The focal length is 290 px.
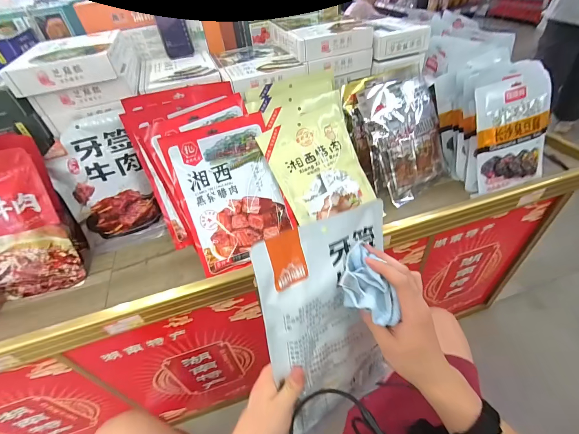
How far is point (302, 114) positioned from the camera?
0.653 metres

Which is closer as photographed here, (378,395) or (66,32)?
(378,395)

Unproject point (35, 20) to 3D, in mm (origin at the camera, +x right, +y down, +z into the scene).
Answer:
(-606, -469, 698)

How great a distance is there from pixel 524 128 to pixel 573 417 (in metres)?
1.254

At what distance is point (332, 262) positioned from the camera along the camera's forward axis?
370 mm

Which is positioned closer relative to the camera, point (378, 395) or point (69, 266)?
point (378, 395)

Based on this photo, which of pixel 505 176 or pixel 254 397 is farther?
pixel 505 176

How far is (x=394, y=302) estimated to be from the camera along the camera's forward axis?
1.148 feet

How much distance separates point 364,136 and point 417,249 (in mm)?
327

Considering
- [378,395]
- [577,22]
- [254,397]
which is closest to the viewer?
[254,397]

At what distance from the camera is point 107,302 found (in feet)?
1.928

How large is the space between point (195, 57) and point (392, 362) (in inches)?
32.24

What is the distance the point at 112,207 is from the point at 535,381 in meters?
1.757

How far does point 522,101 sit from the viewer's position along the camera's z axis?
62.1 cm

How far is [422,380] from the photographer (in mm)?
341

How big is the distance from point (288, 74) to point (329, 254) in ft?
1.522

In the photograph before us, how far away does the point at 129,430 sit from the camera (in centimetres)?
55.9

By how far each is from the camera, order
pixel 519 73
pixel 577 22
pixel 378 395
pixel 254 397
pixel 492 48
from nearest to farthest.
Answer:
pixel 254 397
pixel 378 395
pixel 519 73
pixel 492 48
pixel 577 22

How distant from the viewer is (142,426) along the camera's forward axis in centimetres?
57.7

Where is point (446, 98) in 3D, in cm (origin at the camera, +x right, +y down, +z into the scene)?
(37.8, -28.5, 70.4)

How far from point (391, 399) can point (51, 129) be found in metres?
0.845

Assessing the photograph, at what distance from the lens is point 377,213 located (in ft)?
1.364

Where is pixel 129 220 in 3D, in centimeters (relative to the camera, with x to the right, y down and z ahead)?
(-37.6, 0.9, 68.9)
